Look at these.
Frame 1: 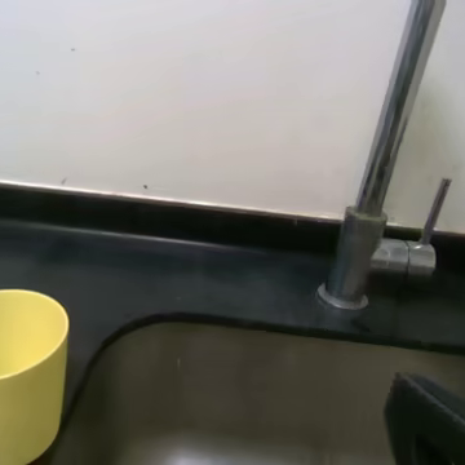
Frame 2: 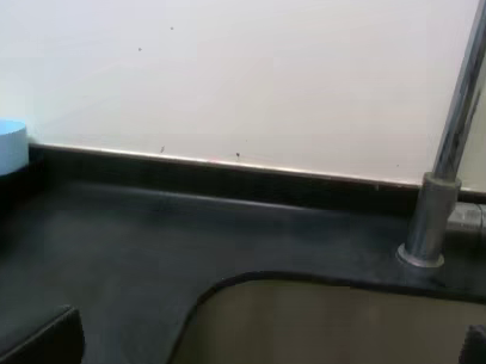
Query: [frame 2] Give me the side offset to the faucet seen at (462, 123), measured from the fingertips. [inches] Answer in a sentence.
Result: I need to move sideways to line up with the faucet seen at (462, 123), and the move is 6.9 in right.
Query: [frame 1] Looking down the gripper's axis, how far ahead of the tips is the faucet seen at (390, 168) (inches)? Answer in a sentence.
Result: The along-axis distance from the fingertips to the faucet seen at (390, 168) works out to 11.5 in.
